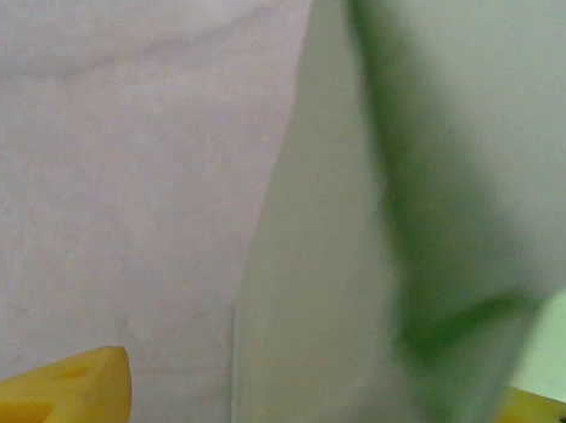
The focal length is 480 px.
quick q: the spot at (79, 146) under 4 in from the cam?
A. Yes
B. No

B.

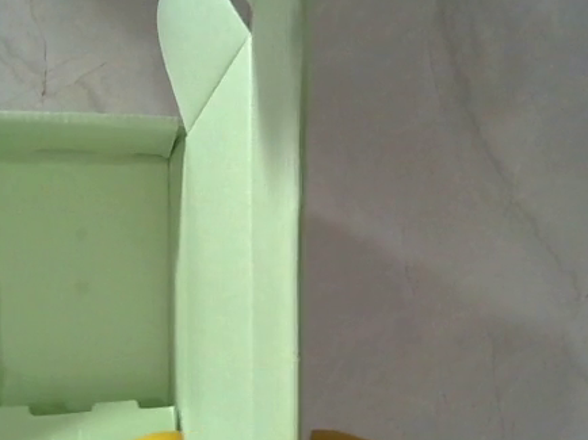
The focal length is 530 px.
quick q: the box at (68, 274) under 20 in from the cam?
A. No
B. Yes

B.

